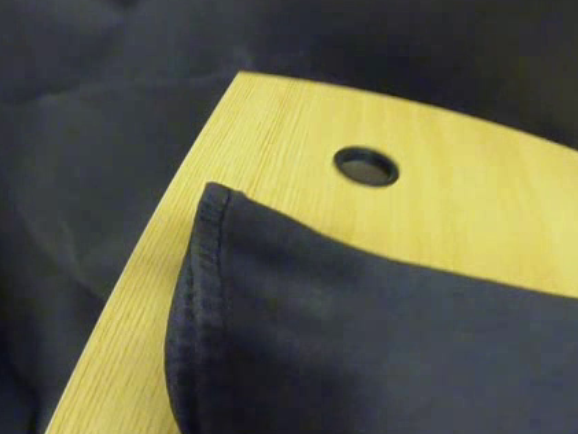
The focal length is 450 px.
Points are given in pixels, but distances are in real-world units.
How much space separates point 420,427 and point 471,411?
0.111 feet

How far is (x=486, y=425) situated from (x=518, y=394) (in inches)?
1.29

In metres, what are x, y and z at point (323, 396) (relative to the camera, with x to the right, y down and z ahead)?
(0.018, 0.095, 0.192)

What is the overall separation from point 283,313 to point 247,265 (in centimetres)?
3.6

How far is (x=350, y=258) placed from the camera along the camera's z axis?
0.254 meters

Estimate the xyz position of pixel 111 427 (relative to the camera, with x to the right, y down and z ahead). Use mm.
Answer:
(-78, 107, 164)

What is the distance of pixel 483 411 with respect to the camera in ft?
0.647

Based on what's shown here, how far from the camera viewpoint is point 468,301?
0.250 metres

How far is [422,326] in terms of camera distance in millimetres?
231

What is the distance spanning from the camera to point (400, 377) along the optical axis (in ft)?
0.674

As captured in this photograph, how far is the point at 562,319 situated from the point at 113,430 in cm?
28.4

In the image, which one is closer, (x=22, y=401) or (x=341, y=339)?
(x=341, y=339)

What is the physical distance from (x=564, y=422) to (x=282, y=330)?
186mm

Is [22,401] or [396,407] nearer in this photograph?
[396,407]

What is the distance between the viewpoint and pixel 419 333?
22.8cm

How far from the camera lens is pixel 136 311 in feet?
0.704

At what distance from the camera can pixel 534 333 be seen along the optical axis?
0.790 feet

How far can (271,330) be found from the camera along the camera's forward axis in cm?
21.2

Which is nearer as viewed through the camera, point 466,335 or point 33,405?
point 466,335

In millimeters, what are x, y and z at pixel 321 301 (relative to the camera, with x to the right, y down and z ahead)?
(18, 51, 231)

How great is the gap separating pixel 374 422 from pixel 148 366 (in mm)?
114
